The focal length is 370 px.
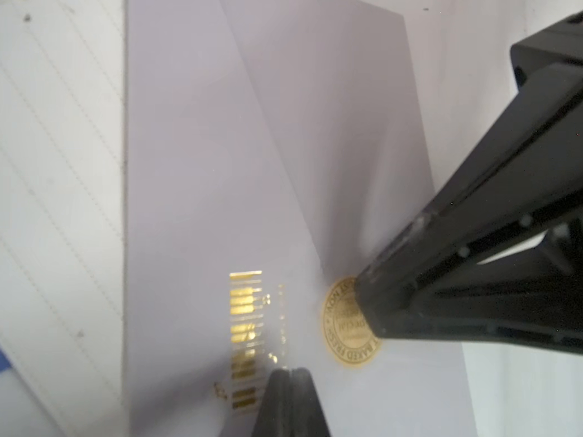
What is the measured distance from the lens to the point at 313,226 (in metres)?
0.116

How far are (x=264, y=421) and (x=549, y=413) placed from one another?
13.6 cm

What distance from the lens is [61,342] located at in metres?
0.082

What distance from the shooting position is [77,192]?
87mm

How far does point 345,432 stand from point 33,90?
0.116 meters

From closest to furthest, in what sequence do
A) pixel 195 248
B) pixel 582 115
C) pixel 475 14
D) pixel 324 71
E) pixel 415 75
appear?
pixel 582 115
pixel 195 248
pixel 324 71
pixel 415 75
pixel 475 14

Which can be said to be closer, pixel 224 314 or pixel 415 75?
pixel 224 314

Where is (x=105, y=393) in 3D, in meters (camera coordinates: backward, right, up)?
(-0.085, -0.040, -0.035)

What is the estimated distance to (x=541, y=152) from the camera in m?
0.081

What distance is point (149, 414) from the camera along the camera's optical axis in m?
0.087

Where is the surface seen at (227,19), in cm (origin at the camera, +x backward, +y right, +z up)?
(-11.2, -2.0, 5.8)

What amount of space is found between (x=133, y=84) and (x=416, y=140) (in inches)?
4.05

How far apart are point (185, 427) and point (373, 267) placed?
0.060m

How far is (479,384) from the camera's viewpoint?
14.0 centimetres

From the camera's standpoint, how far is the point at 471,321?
9.3cm

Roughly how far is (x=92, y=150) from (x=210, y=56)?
0.042m

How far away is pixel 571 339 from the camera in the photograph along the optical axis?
92 mm

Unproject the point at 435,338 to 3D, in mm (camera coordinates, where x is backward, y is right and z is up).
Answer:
(-97, 36, -28)

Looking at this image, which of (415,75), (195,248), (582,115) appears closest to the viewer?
(582,115)

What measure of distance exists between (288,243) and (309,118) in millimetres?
39

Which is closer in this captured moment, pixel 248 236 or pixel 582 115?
pixel 582 115

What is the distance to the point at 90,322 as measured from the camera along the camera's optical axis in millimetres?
85

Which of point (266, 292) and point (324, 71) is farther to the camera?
point (324, 71)
